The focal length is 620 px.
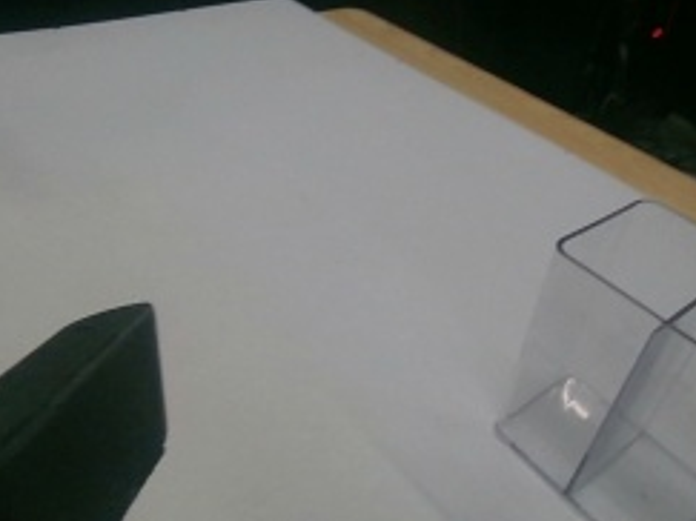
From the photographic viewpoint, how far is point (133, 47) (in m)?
0.58

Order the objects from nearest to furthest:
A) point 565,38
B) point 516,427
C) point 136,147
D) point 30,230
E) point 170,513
point 170,513, point 516,427, point 30,230, point 136,147, point 565,38

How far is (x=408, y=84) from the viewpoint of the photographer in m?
0.57

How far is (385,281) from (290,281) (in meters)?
0.05

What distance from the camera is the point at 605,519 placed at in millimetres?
233

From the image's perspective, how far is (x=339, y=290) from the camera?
336mm

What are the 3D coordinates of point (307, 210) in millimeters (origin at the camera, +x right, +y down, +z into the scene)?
(-25, -31, 395)

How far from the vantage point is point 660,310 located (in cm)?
23.8

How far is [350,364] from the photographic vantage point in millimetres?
294

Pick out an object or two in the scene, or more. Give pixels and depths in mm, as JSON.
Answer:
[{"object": "bin", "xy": [637, 419], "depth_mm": 204}]

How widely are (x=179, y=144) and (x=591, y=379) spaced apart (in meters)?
0.34

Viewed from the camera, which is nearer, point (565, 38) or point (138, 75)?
point (138, 75)

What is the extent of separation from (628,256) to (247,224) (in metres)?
0.22

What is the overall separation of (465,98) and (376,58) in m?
0.11

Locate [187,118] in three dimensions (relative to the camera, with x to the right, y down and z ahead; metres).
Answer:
(-0.121, -0.107, 0.480)

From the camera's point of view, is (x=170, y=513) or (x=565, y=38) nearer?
(x=170, y=513)

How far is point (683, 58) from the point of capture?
1.93 meters

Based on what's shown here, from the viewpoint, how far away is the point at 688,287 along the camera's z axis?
0.757 ft
